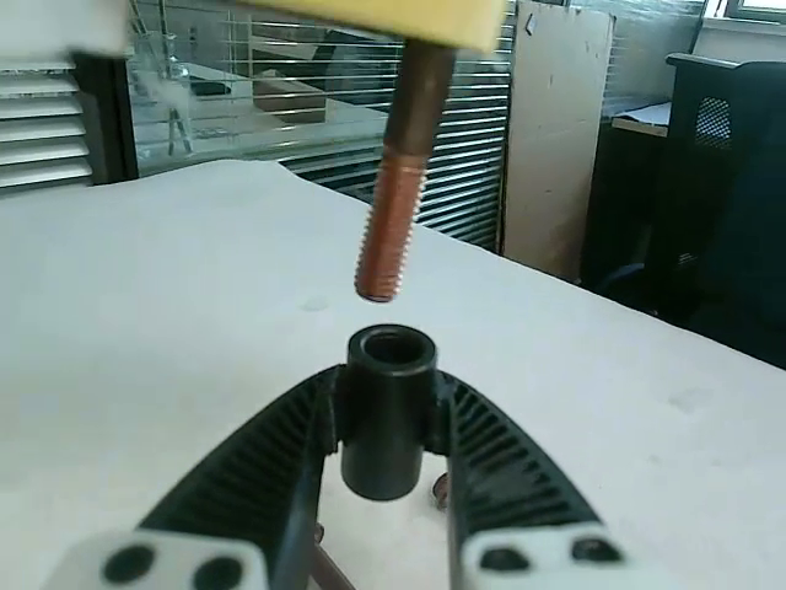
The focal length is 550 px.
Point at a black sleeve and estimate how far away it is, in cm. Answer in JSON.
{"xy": [391, 369], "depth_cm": 11.5}
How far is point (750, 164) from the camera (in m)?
0.54
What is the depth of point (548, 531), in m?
0.08
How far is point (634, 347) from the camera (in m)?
0.41
